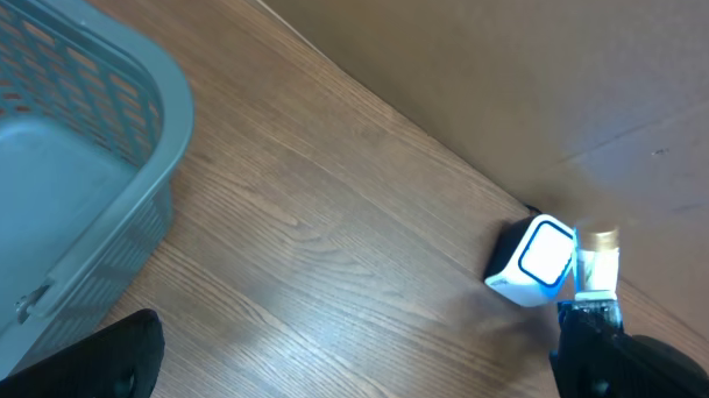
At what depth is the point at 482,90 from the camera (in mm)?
528

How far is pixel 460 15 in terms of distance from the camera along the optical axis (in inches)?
18.17

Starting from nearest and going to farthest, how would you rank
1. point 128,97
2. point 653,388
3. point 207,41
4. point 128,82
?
point 653,388 → point 128,82 → point 128,97 → point 207,41

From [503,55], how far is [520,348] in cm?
43.3

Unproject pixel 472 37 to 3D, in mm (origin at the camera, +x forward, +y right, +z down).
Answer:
(475, 149, -204)

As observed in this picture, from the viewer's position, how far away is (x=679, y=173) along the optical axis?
1.515ft

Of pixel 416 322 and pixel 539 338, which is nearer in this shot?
pixel 416 322

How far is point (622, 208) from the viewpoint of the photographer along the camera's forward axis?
554mm

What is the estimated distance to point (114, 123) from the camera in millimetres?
374

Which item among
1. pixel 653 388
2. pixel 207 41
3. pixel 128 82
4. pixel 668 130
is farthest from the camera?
pixel 207 41

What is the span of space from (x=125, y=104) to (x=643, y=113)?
0.536m

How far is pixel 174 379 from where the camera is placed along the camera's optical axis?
445mm

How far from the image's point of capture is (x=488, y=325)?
22.75 inches

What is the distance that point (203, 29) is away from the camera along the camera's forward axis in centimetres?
58.5

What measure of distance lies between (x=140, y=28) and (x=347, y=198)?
0.399m

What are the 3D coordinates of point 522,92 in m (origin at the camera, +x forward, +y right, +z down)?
(0.495, 0.221, -0.140)

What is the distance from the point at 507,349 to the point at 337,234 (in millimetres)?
315

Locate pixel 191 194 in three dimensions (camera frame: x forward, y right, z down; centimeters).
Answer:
(51.1, -22.1, -0.5)

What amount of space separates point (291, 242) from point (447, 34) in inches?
13.73

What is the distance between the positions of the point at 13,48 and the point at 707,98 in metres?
0.652

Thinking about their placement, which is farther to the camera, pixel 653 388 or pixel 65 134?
pixel 65 134

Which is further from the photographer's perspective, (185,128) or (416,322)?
(416,322)

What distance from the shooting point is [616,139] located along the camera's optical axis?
0.471 m
